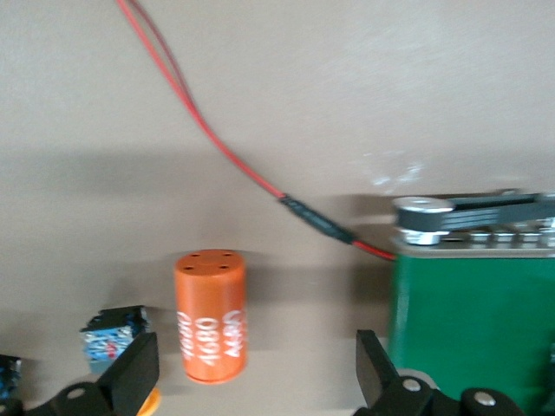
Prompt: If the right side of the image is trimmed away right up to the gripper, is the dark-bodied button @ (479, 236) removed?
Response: Yes.

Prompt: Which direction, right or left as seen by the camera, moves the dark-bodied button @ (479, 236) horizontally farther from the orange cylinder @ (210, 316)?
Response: Right.

